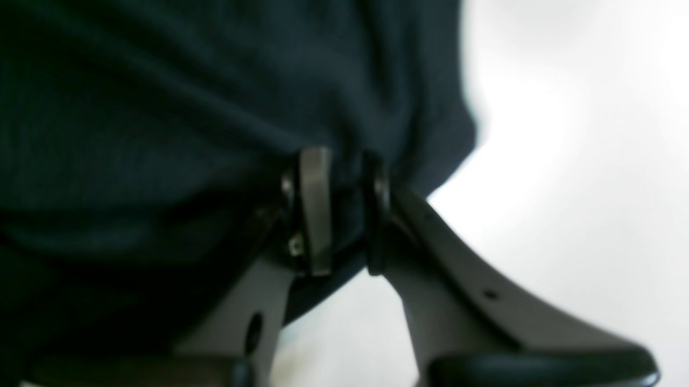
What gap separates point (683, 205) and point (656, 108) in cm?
7.0

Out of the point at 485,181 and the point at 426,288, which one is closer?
the point at 426,288

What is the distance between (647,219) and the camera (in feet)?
0.606

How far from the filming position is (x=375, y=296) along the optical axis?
135mm

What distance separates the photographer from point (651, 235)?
7.33 inches

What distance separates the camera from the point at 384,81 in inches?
4.92

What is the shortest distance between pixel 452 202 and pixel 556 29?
0.114 meters

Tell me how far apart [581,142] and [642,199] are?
0.064 metres

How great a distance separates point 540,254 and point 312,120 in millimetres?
142

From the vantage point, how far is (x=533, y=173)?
15.8cm

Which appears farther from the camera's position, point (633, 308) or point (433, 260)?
point (633, 308)

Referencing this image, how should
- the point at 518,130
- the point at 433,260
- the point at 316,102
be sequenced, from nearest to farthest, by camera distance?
the point at 433,260 < the point at 316,102 < the point at 518,130

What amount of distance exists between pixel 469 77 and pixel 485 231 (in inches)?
3.08

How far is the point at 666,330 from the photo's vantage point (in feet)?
0.628

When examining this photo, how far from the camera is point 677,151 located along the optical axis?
0.192 metres

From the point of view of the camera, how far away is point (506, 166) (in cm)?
15.3

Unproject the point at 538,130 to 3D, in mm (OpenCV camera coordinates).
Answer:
(104, -34, 159)

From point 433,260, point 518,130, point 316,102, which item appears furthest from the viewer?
point 518,130

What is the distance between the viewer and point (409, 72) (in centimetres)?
12.7

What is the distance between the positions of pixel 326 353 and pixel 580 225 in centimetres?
15.8

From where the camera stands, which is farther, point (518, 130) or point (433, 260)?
point (518, 130)

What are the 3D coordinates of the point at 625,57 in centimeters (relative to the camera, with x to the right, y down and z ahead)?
(17.0, -8.3, 17.5)

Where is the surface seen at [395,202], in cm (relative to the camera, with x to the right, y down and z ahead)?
(1.5, 0.2, 8.5)
